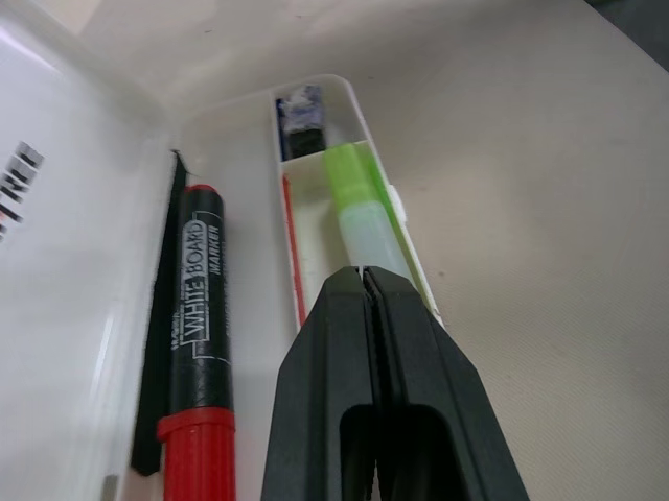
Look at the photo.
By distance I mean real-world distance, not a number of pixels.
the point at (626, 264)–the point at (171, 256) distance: 6 inches.
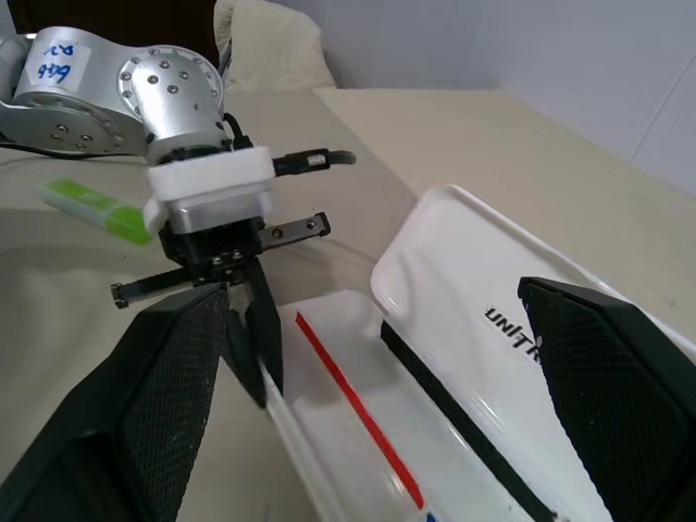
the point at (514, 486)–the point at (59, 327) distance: 11 inches.
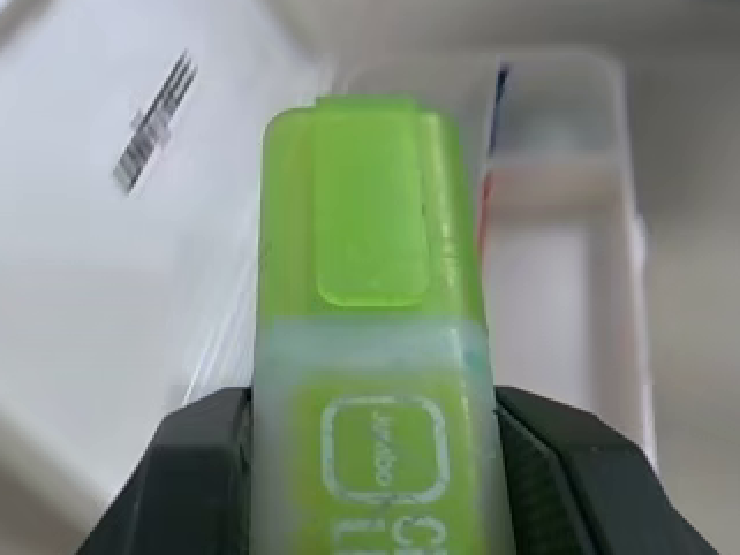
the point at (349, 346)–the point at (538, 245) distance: 7 inches.
